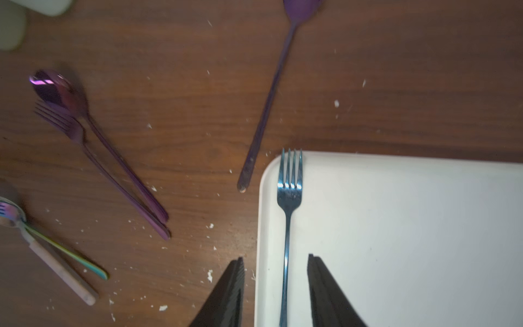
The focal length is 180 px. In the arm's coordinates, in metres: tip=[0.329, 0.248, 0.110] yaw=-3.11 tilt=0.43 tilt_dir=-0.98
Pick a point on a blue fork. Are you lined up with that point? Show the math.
Blue fork: pixel (289, 198)
Where the gripper would land: (287, 212)
Gap right in the picture ~ 0.002 m
Gap up in the picture ~ 0.014 m
Picture right, in the arm's axes = (cos(yaw), sin(yaw)) = (cos(-3.11), sin(-3.11)) = (-1.000, -0.032)
Picture up, in the arm's axes = (-sin(yaw), cos(yaw)) = (0.032, -1.000)
Move = gap right * picture right + gap up * picture up = 0.002 * (-1.000, -0.032) + 0.014 * (0.032, -1.000) = (-0.002, -0.014) m
Goal = tip + move = (0.329, 0.248) + (-0.002, -0.014) = (0.327, 0.234) m
Length of the move = sqrt((-0.002)**2 + (-0.014)**2) = 0.014 m
Lined up (within 0.02 m)? 0.014 < 0.02, so yes
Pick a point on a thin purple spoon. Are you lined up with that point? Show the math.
Thin purple spoon: pixel (271, 97)
Where the gripper would land: (287, 212)
Gap right in the picture ~ -0.018 m
Gap up in the picture ~ 0.103 m
Picture right, in the arm's axes = (cos(yaw), sin(yaw)) = (cos(-3.11), sin(-3.11)) = (-1.000, -0.032)
Picture up, in the arm's axes = (-sin(yaw), cos(yaw)) = (0.032, -1.000)
Move = gap right * picture right + gap up * picture up = -0.018 * (-1.000, -0.032) + 0.103 * (0.032, -1.000) = (0.021, -0.102) m
Goal = tip + move = (0.329, 0.248) + (0.021, -0.102) = (0.350, 0.146) m
Length of the move = sqrt(0.021**2 + (-0.102)**2) = 0.104 m
Lined up (within 0.02 m)? 0.104 >= 0.02, so no
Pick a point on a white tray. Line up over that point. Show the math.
White tray: pixel (396, 227)
Where the gripper would land: (287, 212)
Gap right in the picture ~ 0.096 m
Gap up in the picture ~ -0.007 m
Picture right, in the arm's axes = (cos(yaw), sin(yaw)) = (cos(-3.11), sin(-3.11)) = (-1.000, -0.032)
Picture up, in the arm's axes = (-sin(yaw), cos(yaw)) = (0.032, -1.000)
Move = gap right * picture right + gap up * picture up = 0.096 * (-1.000, -0.032) + (-0.007) * (0.032, -1.000) = (-0.096, 0.004) m
Goal = tip + move = (0.329, 0.248) + (-0.096, 0.004) = (0.233, 0.252) m
Length of the move = sqrt((-0.096)**2 + 0.004**2) = 0.096 m
Lined up to begin with (within 0.02 m)? 0.096 >= 0.02, so no
